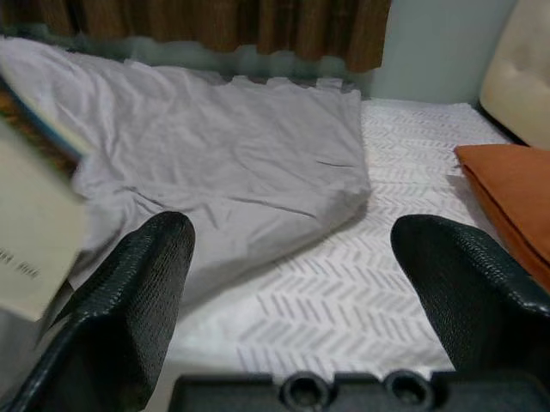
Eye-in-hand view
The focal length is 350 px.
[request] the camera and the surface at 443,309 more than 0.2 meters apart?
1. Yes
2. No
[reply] 2
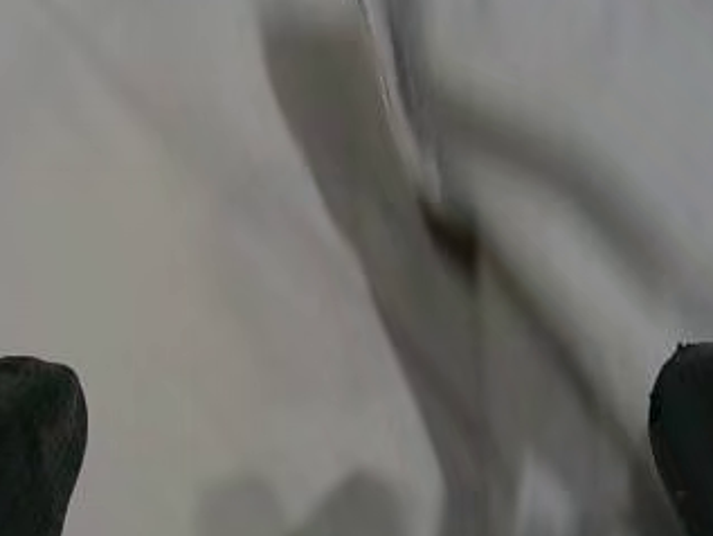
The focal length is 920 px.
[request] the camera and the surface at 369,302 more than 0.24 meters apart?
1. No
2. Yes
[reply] 1
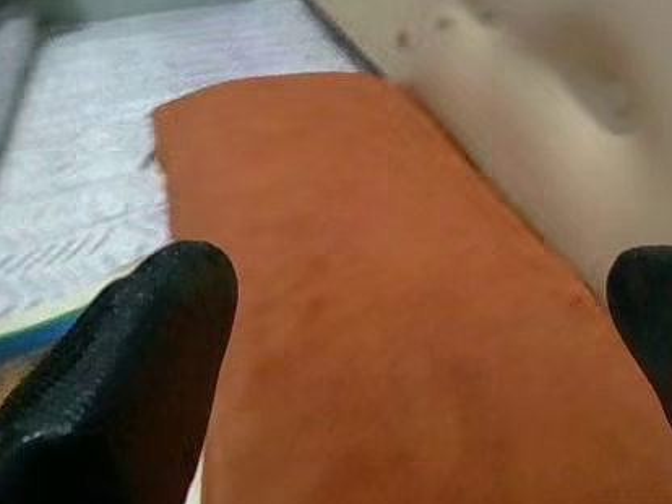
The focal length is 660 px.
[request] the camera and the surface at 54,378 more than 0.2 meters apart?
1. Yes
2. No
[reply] 2
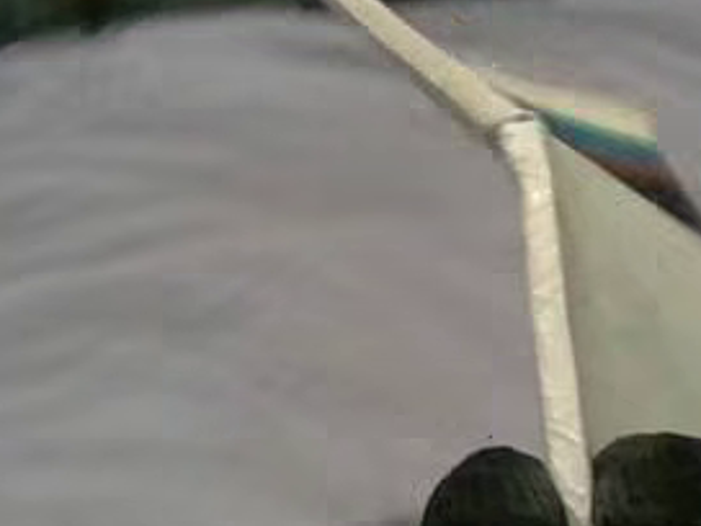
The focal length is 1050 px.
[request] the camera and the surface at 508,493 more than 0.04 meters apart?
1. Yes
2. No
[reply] 1
